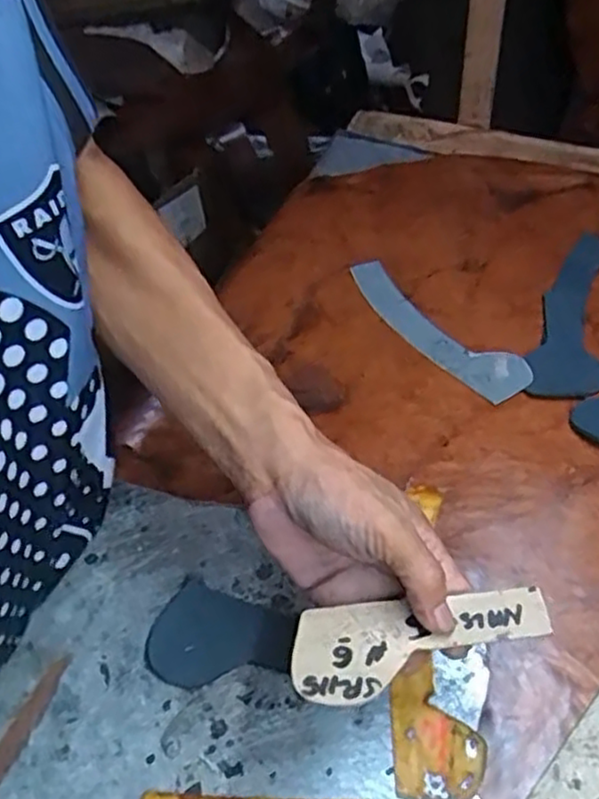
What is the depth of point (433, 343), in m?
0.61
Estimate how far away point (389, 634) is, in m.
0.34
